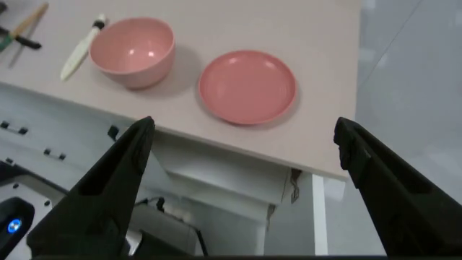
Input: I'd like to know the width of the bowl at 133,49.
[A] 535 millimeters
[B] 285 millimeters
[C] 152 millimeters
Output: C
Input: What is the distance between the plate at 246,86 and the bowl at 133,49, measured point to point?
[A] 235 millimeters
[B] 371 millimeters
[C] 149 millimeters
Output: A
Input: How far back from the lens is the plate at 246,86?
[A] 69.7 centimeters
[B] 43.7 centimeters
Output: B
